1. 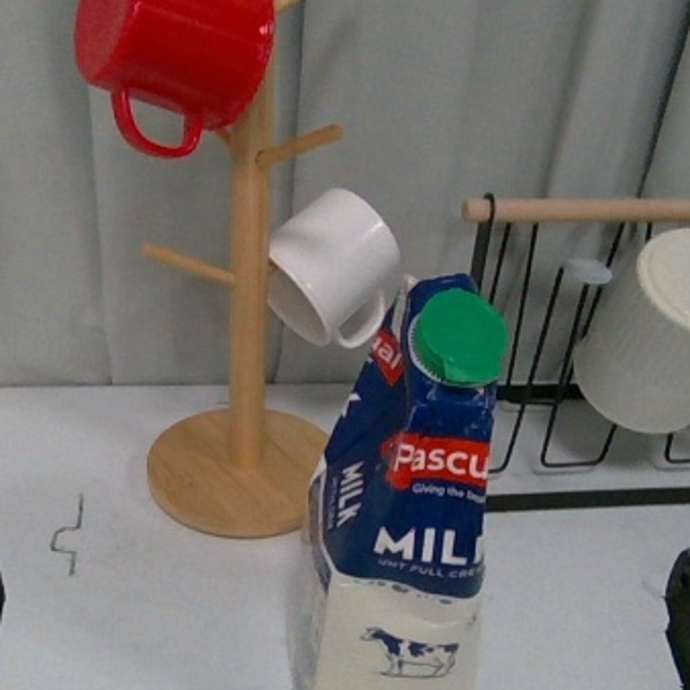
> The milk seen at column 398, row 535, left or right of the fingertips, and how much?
4.5 centimetres to the right
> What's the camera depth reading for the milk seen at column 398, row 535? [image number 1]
28.1 centimetres
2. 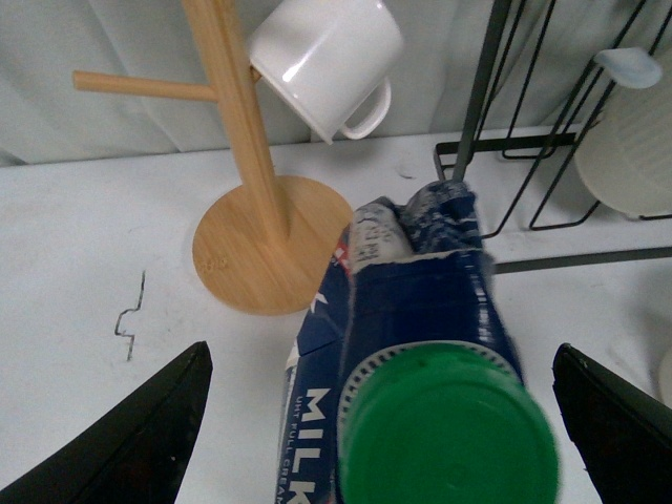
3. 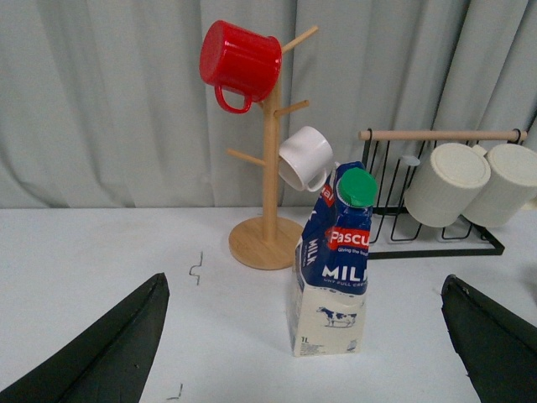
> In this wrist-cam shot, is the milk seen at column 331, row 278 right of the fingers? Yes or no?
yes
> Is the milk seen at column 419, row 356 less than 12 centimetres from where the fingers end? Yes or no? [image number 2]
yes
